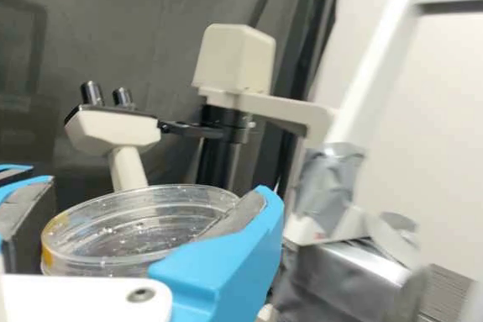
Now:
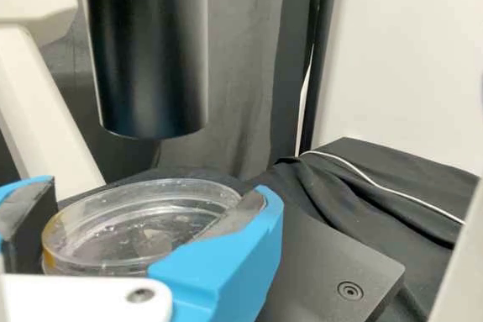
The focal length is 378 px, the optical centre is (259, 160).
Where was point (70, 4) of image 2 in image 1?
[157, 138]
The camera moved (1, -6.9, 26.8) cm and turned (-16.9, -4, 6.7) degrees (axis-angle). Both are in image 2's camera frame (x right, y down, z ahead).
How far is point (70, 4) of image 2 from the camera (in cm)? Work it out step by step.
In image 1: (157, 138)
Lens distortion: small
Corrected for the turn = (157, 138) rotated by (16.9, 4, -6.7) degrees = (171, 34)
Parallax in x = 171 - 70 = 101 px
Pixels from centre = 171 - 259 = -88 px
Depth = (focal length * move right - pixels from centre * move ahead) / parallax = (378 * 1 - (-88) * 26.8) / 101 = (378 - (-2358.4)) / 101 = 2736.4 / 101 = 27.1 cm
